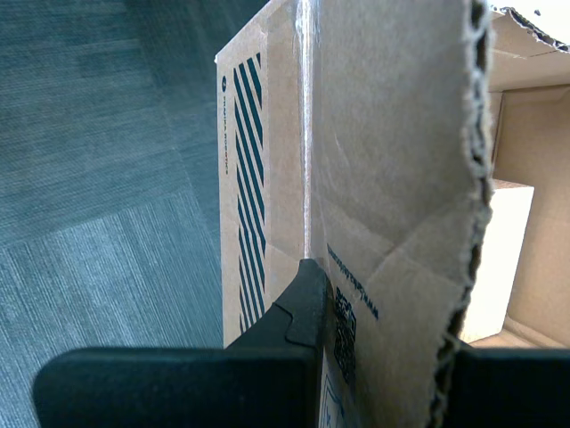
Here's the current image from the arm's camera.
**Tell me the depth offset from pixel (365, 308) to pixel (120, 87).**
About 0.181 meters.

**What is the depth value of pixel (67, 28)?**
About 0.237 meters.

**What's the distance from my viewpoint to pixel (113, 376)?**
About 0.034 meters.

**Guess how far pixel (187, 95) is from the lens.**
About 0.271 meters.

**What's the camera depth reading for pixel (190, 53)?**
About 0.272 meters.

**How far does pixel (77, 132) lie from the point of view of this shot?**
About 0.238 meters.

**Not the pixel distance, the real one: how far is pixel (365, 308) from pixel (187, 95)?**
About 0.250 meters.

**What is the direct line distance between pixel (113, 376) and pixel (77, 132)?**
About 0.253 meters.

